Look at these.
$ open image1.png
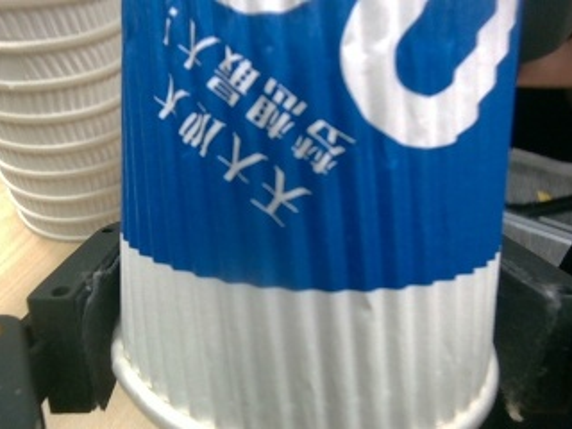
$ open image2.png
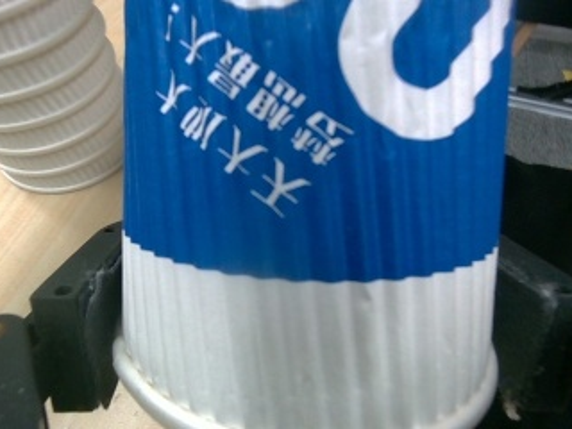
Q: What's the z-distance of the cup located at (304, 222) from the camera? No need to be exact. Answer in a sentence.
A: Along the camera's viewing axis, the cup located at (304, 222) is 5cm out.
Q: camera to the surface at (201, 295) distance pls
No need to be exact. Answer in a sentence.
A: The range from the camera to the surface at (201, 295) is 5cm.
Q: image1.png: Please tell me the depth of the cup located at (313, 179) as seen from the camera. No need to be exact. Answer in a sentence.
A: Along the camera's viewing axis, the cup located at (313, 179) is 5cm out.
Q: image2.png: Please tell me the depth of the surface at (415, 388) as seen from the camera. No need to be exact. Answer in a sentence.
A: The distance between the camera and the surface at (415, 388) comes out to 6cm.
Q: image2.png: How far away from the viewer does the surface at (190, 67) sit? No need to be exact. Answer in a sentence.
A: By my estimate, the surface at (190, 67) is 5cm from the camera.
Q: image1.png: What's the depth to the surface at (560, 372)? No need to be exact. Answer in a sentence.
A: Seen from the camera, the surface at (560, 372) lies at a depth of 7cm.
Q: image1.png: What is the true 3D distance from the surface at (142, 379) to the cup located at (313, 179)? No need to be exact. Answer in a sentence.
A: The estimated distance from the cup located at (313, 179) to the surface at (142, 379) is 5cm.
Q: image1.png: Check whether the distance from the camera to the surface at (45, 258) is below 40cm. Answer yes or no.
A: yes
